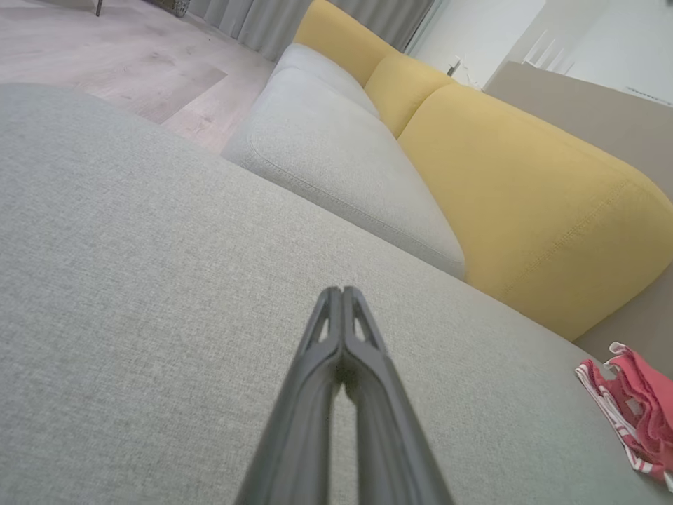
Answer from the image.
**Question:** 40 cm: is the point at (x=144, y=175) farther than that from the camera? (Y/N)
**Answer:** N

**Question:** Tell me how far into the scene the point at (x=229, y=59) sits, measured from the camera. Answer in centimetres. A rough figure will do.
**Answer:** Roughly 243 cm

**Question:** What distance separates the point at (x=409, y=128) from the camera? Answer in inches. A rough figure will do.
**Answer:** Roughly 62 in

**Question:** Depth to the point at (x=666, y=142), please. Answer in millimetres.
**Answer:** Roughly 852 mm

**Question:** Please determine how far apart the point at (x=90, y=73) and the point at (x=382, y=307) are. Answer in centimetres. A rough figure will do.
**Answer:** Roughly 143 cm

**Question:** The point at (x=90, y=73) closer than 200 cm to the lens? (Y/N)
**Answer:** Y

